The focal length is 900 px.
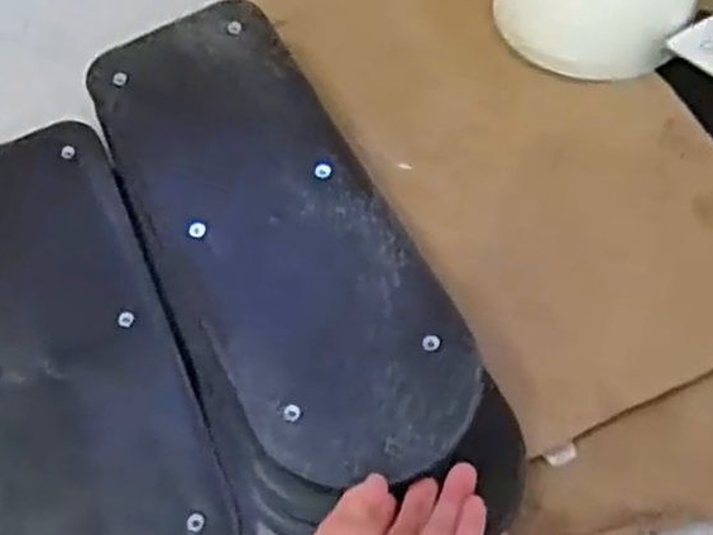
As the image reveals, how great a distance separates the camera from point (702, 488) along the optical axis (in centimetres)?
57.8

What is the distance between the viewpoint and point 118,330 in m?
0.624

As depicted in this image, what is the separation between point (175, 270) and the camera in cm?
63.3

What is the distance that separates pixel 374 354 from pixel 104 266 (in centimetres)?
21.8

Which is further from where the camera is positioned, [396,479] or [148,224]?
[148,224]

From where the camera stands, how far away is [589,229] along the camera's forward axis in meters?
0.678

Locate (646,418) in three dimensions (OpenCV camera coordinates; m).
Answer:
(0.194, 0.101, 0.593)

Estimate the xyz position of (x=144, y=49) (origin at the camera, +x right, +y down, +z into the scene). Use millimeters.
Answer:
(-167, -171, 718)

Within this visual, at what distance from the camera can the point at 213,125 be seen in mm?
676

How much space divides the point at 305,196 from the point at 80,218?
174 millimetres

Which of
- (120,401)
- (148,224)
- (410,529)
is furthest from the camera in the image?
(148,224)

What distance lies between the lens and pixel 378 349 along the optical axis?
0.575m

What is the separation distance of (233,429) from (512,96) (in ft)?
1.200

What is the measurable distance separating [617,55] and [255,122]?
11.63 inches

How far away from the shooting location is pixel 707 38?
71.5 cm

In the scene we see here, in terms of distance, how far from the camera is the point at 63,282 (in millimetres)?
650

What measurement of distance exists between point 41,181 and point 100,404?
0.192 meters

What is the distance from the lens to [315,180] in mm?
641

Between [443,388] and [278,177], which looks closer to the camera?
[443,388]

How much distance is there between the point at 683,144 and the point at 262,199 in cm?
32.4

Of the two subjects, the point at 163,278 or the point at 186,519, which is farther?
the point at 163,278

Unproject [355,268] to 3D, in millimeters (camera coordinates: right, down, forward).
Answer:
(-1, 1, 603)

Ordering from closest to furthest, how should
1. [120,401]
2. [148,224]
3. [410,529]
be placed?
[410,529], [120,401], [148,224]
